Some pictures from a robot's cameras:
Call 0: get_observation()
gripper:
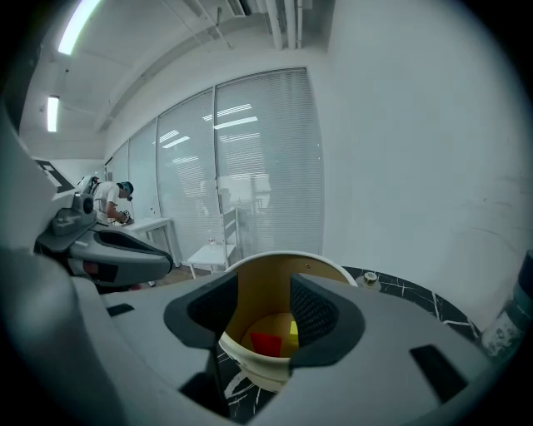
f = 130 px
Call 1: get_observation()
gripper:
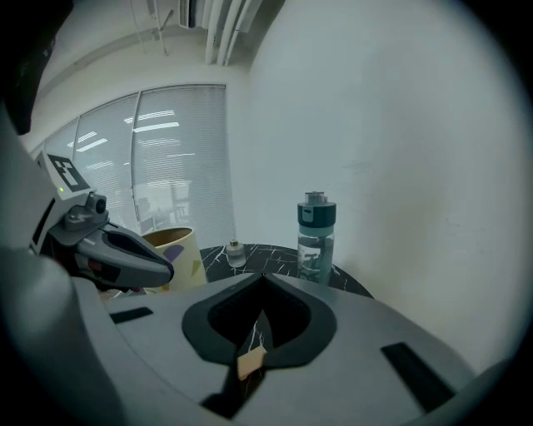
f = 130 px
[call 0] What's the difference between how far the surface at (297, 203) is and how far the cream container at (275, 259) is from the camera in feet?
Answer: 3.2
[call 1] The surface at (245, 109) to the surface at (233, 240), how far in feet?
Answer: 4.7
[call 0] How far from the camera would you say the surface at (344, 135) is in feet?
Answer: 3.0
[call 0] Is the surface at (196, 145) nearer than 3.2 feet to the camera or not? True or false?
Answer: false
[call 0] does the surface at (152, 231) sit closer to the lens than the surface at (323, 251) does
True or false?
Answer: false
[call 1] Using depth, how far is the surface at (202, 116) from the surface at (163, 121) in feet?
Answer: 1.5
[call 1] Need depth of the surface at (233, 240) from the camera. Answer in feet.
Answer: 1.5
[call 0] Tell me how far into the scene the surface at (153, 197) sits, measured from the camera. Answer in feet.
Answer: 5.2
